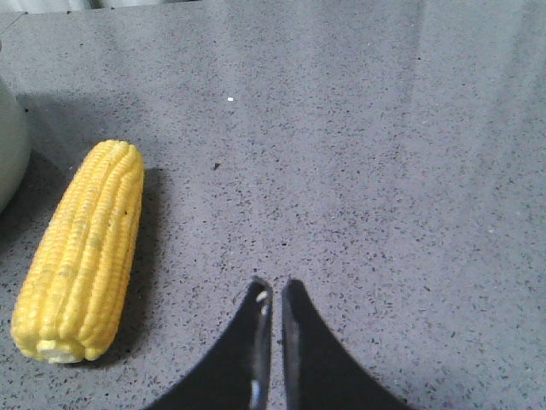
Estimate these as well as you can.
<question>How much distance lies between the point at [467, 78] and the point at [59, 284], point to point? (in millimeters)</question>
<answer>374 millimeters</answer>
<question>depth check: the point at [59, 284] beyond the point at [60, 19]?</question>
<answer>no</answer>
<question>Is the point at [28, 358] less than 500 millimeters from the camera?</question>
<answer>yes</answer>
<question>Can you estimate how far the point at [60, 19] is from the point at [470, 314]? (in millimeters)</question>
<answer>614 millimeters</answer>
